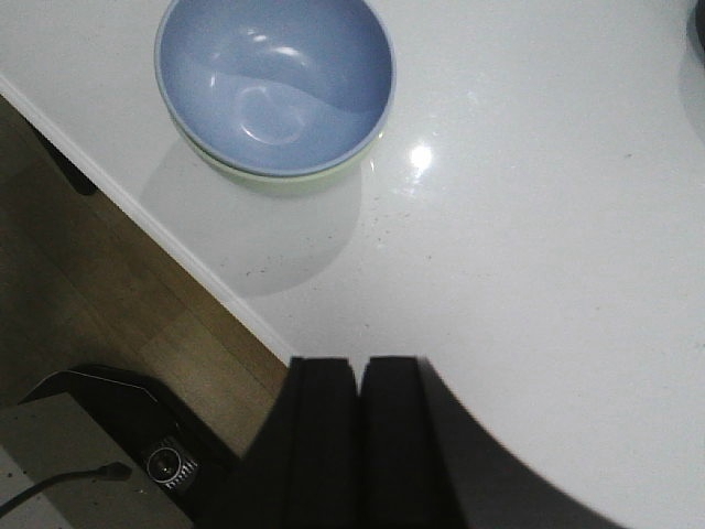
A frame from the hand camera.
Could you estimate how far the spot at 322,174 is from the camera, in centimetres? 30.6
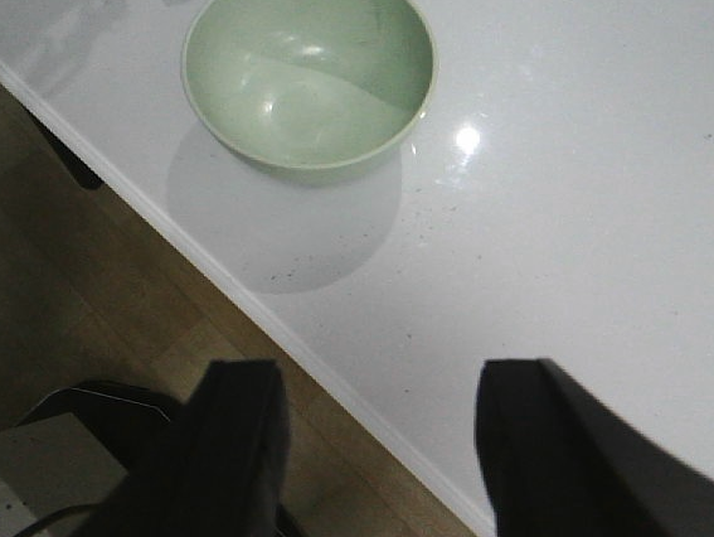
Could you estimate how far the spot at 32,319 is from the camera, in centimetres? 113.7
